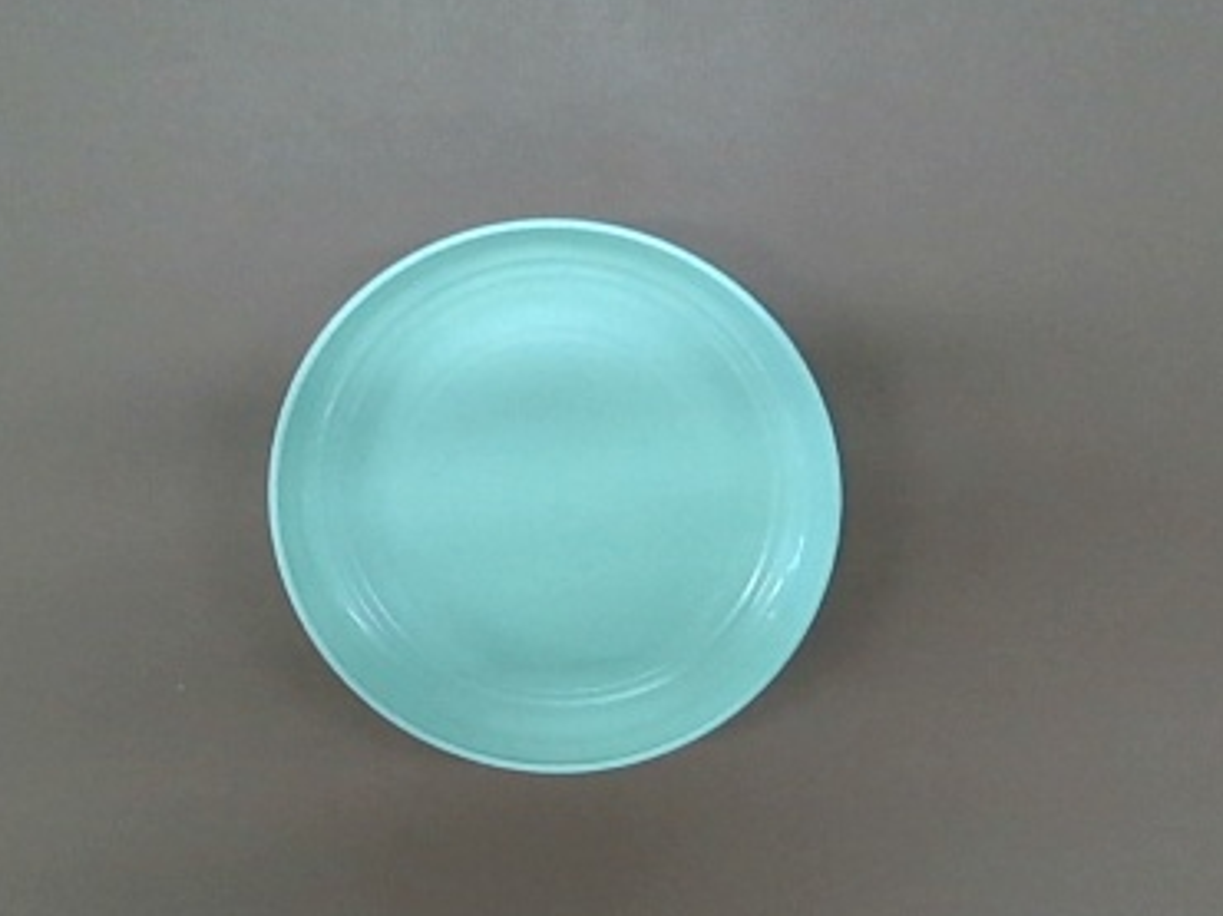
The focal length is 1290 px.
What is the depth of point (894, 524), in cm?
47.3
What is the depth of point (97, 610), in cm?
47.3
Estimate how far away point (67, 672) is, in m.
0.480
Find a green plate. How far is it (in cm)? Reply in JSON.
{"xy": [560, 481], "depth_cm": 45.8}
